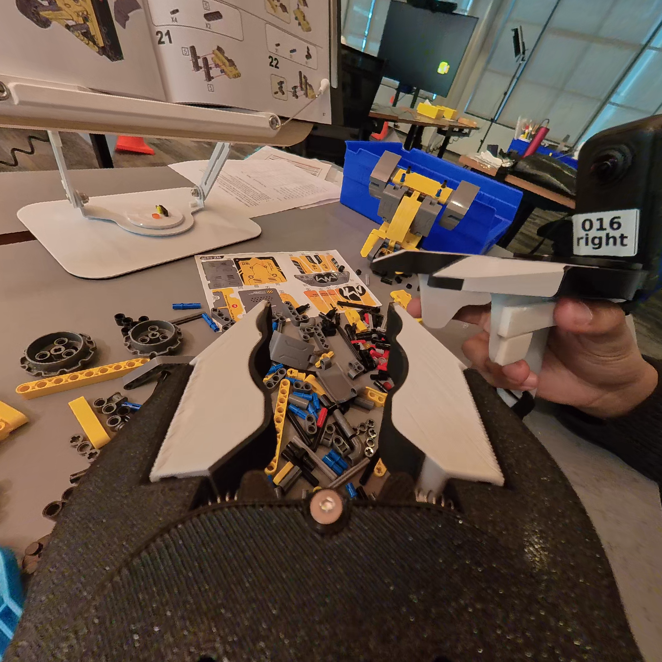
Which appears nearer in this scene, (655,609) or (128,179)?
(655,609)

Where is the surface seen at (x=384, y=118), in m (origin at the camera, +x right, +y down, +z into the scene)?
(0.503, -2.002, 2.621)

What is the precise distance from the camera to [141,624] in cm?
3.9

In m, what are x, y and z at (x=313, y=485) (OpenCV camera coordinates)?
(-0.011, 0.100, 0.179)

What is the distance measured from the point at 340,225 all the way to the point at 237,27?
279mm

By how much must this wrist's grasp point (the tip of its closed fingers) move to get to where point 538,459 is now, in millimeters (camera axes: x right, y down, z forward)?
(48, 44, -88)

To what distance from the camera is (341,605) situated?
41 mm

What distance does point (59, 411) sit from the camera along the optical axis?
0.583ft

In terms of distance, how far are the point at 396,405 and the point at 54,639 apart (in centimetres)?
7.3

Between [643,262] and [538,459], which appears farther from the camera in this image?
[643,262]

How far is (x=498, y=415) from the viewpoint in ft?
0.25

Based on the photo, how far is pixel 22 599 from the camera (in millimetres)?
116

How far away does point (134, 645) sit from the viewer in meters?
0.04

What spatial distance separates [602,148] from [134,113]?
1.044ft

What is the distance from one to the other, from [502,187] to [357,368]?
1.709 feet

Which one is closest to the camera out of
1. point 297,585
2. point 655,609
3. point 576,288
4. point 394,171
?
point 297,585

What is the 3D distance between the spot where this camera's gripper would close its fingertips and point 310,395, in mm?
98

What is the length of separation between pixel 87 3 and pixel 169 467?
0.953 feet

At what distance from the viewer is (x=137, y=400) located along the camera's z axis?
0.636 feet

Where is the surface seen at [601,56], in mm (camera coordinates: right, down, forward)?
(4305, -4371, 4420)

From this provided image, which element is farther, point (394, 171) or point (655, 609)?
point (394, 171)

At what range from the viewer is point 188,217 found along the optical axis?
0.37 m

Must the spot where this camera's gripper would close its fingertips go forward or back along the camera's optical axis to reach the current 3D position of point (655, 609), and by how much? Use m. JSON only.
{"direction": "forward", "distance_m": 0.023}

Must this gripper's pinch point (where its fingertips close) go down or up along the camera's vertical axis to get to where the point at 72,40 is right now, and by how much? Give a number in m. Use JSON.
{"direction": "up", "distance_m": 0.171}

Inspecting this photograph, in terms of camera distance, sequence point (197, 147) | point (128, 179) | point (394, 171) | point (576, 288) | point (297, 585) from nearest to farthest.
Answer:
point (297, 585) → point (576, 288) → point (394, 171) → point (128, 179) → point (197, 147)

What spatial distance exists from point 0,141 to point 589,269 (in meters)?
3.31

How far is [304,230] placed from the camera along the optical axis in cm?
43.8
